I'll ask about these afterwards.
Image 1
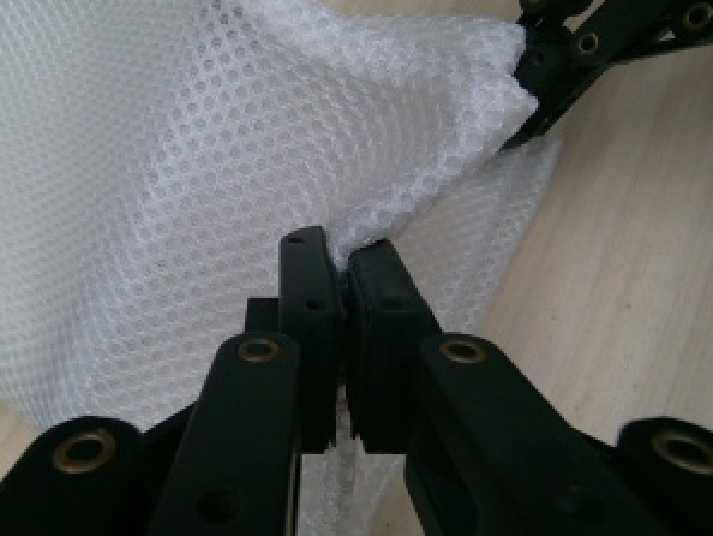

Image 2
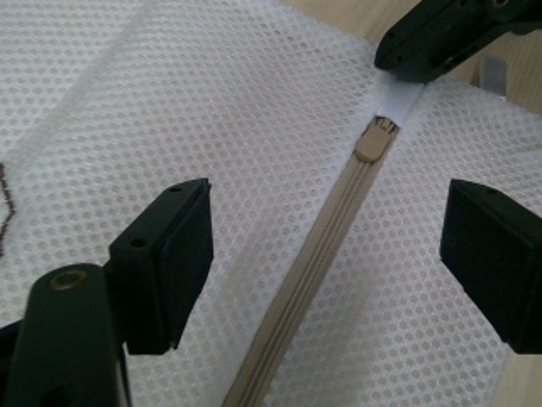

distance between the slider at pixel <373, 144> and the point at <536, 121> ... 8.2 cm
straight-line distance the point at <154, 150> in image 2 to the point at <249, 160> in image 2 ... 3.8 cm
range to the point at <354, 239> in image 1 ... 10.6 cm
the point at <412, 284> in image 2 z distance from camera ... 13.7 cm
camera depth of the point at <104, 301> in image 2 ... 6.4 cm
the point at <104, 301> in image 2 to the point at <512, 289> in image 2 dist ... 7.7 cm
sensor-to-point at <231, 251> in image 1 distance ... 12.9 cm
